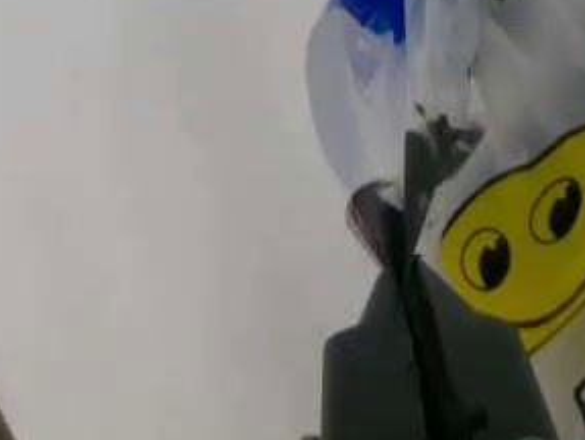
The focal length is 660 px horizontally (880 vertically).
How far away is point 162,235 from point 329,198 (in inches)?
7.78

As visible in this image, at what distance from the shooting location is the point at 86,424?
0.80 m

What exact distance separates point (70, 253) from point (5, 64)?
161mm

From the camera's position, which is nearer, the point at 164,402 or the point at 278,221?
the point at 278,221

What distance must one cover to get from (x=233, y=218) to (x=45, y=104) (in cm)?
24.2

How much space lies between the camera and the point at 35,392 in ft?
2.75

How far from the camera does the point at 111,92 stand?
65.0cm

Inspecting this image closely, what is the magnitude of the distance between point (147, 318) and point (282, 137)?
239 millimetres

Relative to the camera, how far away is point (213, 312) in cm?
63.8

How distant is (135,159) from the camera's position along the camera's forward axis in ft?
2.13

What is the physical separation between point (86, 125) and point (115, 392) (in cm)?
22.9

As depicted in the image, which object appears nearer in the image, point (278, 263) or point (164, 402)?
point (278, 263)

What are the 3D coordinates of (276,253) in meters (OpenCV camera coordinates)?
(-0.013, 0.022, 0.580)

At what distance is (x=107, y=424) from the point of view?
776mm

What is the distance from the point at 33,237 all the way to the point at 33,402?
0.18 meters

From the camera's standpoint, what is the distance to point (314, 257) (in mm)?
556

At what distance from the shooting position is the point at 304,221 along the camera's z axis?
555 mm

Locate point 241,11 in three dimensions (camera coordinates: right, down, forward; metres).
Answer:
(-0.039, -0.125, 0.547)

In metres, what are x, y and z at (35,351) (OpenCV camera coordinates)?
(-0.311, 0.121, 0.817)

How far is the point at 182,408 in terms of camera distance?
0.69 m
